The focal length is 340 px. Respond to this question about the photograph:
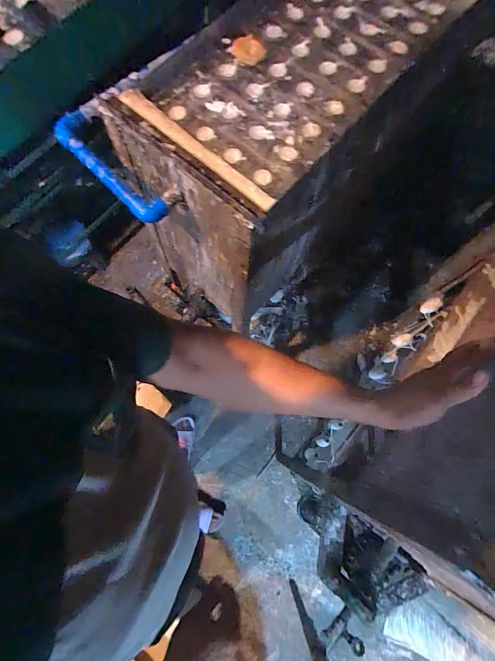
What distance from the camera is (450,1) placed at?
682 millimetres

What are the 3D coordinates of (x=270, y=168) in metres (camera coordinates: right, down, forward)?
(0.037, -0.260, 0.564)

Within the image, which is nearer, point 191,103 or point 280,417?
point 191,103

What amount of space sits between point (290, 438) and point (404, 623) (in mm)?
727

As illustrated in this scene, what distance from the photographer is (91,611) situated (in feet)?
0.668

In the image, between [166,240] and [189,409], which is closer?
[166,240]

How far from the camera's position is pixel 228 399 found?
440 mm

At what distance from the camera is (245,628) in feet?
4.054

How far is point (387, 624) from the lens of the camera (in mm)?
1200

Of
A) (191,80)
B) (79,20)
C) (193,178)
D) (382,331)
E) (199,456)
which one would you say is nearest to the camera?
(193,178)

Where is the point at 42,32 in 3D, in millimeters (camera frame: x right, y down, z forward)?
(-532, -767, 898)

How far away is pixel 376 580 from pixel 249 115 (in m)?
0.885

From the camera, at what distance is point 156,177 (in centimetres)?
57.6

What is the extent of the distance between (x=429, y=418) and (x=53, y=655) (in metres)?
0.402

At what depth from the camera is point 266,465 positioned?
1400 millimetres

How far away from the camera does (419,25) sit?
2.172 ft

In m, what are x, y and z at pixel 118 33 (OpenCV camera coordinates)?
(-0.358, -0.818, 0.969)

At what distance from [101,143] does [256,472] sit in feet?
4.128

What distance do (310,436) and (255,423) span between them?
0.242 metres

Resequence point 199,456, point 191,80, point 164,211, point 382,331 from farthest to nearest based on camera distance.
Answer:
point 382,331 → point 199,456 → point 191,80 → point 164,211

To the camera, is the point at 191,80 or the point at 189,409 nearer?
the point at 191,80

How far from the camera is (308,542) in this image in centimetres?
133.6

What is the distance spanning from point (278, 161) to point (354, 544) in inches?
29.61
